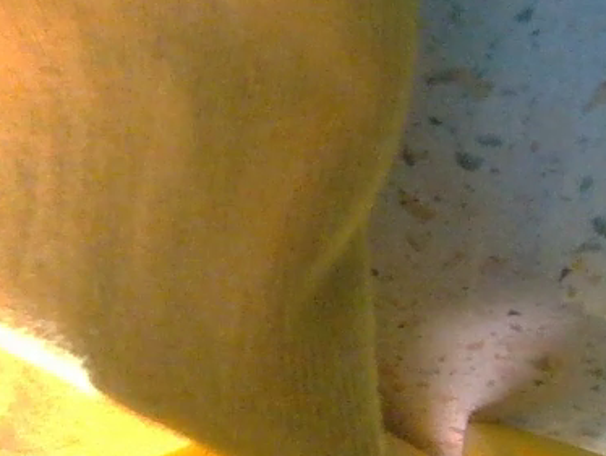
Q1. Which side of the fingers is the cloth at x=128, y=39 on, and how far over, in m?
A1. 0.021 left

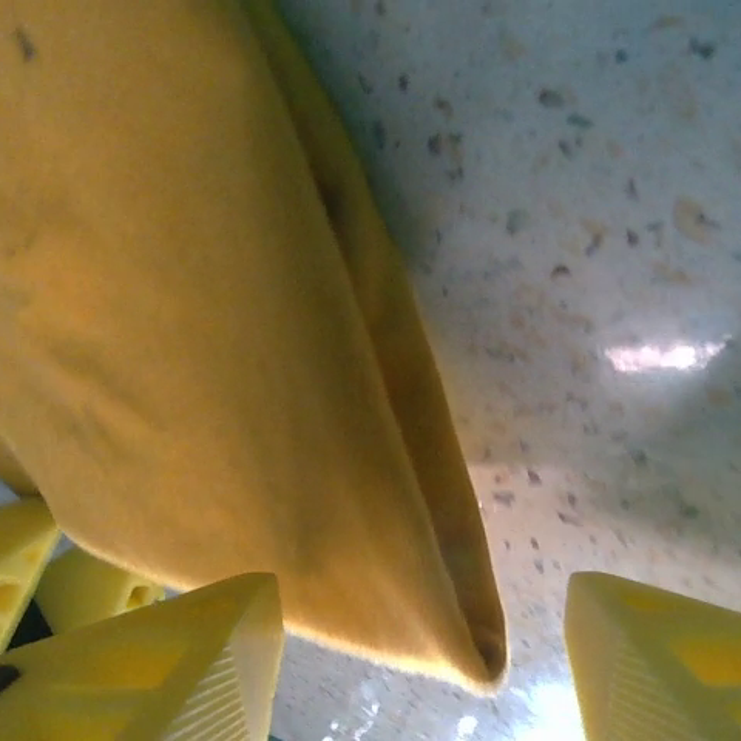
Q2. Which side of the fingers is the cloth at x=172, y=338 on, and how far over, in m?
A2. 0.043 left

